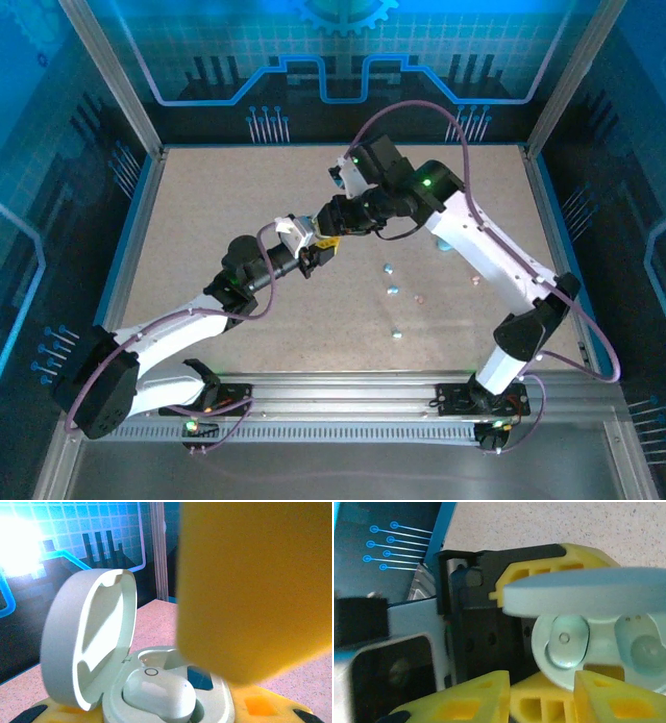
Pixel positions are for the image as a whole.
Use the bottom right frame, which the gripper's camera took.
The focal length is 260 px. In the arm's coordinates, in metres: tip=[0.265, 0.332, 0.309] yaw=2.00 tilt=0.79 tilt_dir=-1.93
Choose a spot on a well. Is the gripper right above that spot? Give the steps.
Well: pixel (650, 651)
Going straight down, the gripper lands at: (564, 673)
Error right in the image ≈ 0.031 m
Error up in the image ≈ 0.010 m
Image right, in the arm's axes = (cos(yaw), sin(yaw)) = (cos(2.00), sin(2.00)) = (-0.416, 0.909)
Image up, in the arm's axes = (-sin(yaw), cos(yaw)) = (-0.909, -0.416)
Move = error right × image right + error up × image up = 0.031 × (-0.416, 0.909) + 0.010 × (-0.909, -0.416) = (-0.022, 0.024) m
Goal = tip + move = (0.265, 0.332) + (-0.022, 0.024) = (0.243, 0.356) m
Length of the move = √((-0.022)² + 0.024²) = 0.033 m
Lined up (within 0.02 m)? 0.033 ≥ 0.02, so no
